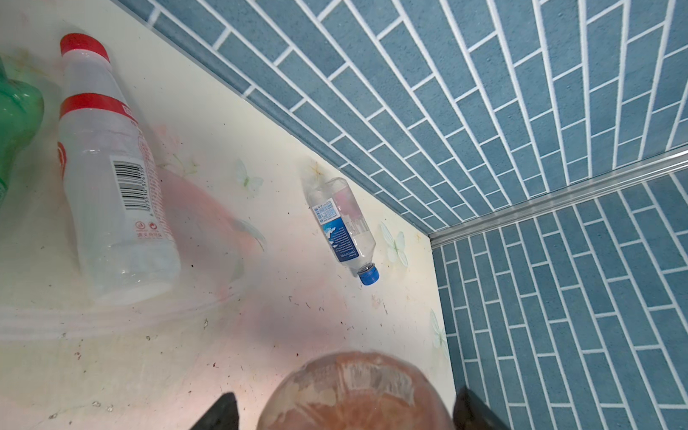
Question: How much distance separates the camera from point (x=49, y=146)?
a) 31.7 centimetres
b) 16.0 centimetres
c) 22.5 centimetres
Answer: c

Question: Depth difference? point (x=419, y=4) vs. point (x=94, y=370).
a) 14.7 centimetres
b) 22.2 centimetres
Answer: a

Question: Which of the two, point (x=141, y=185) or point (x=463, y=220), is further from the camera?
a) point (x=463, y=220)
b) point (x=141, y=185)
Answer: a

Question: I need the actual distance from point (x=463, y=220) to point (x=419, y=4), not the on-screen one.
a) 22.2 centimetres
b) 36.0 centimetres
c) 58.4 centimetres
d) 94.6 centimetres
Answer: c

